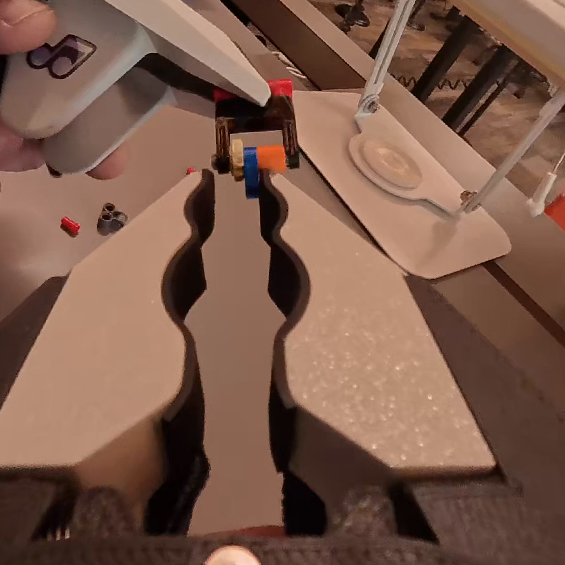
Need to know if the spot at x=475, y=317 is further from the camera than the red pin at x=69, y=226. (yes/no)
=> Yes.
Find the depth of the spot at x=106, y=518.
=> 59 mm.
Please verify whether the lens is less than 200 mm from the white stand at x=388, y=183. (yes/no)
=> No.
Would you say the spot at x=297, y=370 is behind the spot at x=226, y=330, depth-wise, from the camera's view? (yes/no)
=> No.
I need to know which is nearer the camera, the spot at x=248, y=351 or the spot at x=464, y=543.
=> The spot at x=464, y=543.
Give me the direct distance from the red pin at x=69, y=226 to the white stand at x=388, y=183.
=> 277 mm.
Need depth of the spot at x=27, y=72 from the camera.
=> 140 mm.
